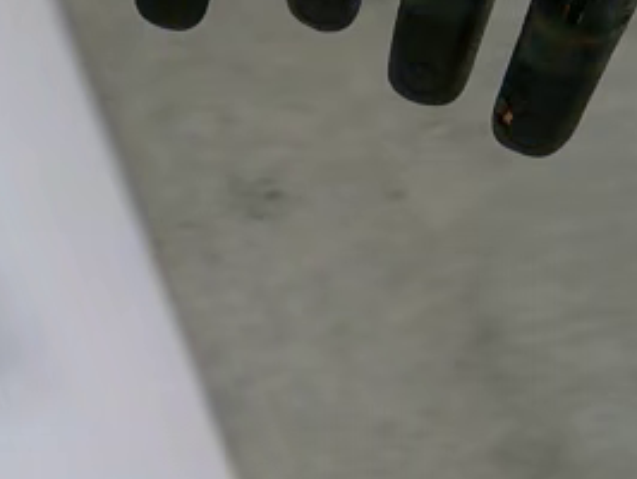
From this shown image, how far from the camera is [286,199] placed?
21.11 inches

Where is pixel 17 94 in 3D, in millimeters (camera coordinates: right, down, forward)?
(-137, -67, 425)

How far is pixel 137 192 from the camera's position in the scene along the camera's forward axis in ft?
1.79

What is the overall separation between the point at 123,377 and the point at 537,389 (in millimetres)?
228

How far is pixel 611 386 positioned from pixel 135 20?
32.6cm

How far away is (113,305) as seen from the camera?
444mm

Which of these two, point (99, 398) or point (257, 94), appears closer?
point (99, 398)

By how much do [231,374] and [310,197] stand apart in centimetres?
10.9

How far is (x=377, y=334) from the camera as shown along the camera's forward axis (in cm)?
53.1

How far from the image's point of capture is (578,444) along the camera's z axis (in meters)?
0.52

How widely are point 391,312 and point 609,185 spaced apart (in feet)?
0.41

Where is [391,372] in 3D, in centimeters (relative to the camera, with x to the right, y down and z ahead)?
(3.9, 7.4, 53.1)

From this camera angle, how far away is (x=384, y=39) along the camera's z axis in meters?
0.53

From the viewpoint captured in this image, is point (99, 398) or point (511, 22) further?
point (511, 22)

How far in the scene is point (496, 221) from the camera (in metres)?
0.52

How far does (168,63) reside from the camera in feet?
1.78

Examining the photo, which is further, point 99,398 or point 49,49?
point 49,49

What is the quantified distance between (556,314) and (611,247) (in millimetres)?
42

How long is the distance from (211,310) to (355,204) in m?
0.10

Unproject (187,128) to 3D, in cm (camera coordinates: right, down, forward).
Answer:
(-7.5, -6.3, 54.3)

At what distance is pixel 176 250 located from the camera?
0.54 meters
